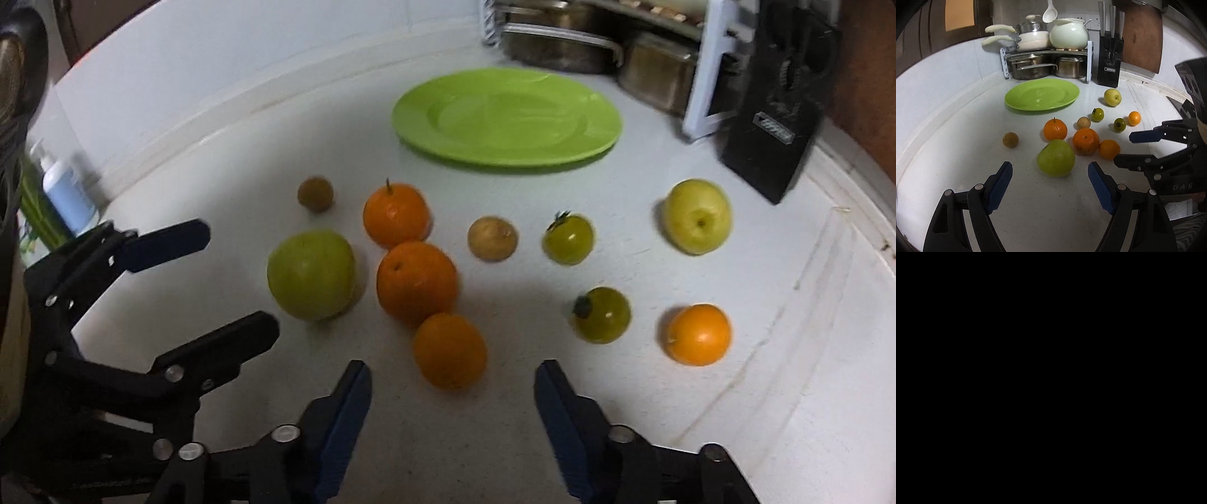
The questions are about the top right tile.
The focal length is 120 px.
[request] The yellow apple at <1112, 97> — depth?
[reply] It's 26.7 cm away.
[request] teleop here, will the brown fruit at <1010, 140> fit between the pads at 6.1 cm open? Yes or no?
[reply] yes
